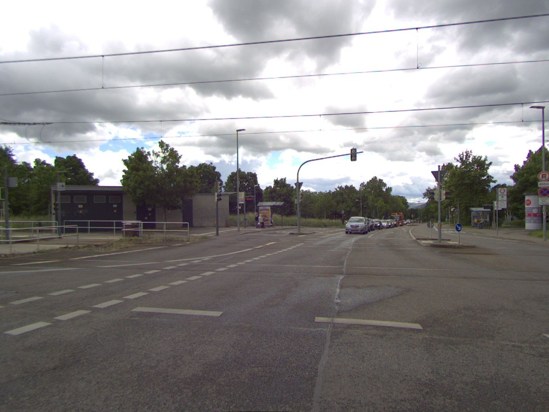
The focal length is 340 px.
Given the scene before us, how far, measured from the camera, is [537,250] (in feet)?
48.8

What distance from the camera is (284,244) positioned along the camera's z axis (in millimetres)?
16419

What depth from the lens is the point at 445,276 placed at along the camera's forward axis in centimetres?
851

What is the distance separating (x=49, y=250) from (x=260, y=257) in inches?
345

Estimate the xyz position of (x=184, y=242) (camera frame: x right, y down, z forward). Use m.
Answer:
(-4.69, 1.82, 17.30)

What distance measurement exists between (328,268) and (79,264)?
24.4ft

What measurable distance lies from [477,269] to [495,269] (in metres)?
0.60

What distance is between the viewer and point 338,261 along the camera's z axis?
1104cm

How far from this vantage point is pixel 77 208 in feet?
93.2

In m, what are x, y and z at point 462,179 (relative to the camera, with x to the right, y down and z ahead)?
(28.18, -3.87, 52.12)

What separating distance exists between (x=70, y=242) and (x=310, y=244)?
39.5 ft

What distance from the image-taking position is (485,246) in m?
16.3

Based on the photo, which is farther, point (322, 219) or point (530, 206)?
point (322, 219)

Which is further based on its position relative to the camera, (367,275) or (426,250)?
(426,250)

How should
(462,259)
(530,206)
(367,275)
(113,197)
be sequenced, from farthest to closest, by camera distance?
(530,206)
(113,197)
(462,259)
(367,275)

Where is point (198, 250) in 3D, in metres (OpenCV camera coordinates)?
(-3.15, 1.76, 13.82)

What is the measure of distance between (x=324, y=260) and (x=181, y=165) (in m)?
20.3

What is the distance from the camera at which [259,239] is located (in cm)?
1909

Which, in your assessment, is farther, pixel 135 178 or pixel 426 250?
pixel 135 178

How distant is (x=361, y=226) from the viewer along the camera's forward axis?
30151mm

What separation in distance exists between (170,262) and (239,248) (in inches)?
185

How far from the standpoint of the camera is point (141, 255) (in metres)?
11.9

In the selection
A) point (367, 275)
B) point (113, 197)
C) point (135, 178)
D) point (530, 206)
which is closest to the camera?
point (367, 275)
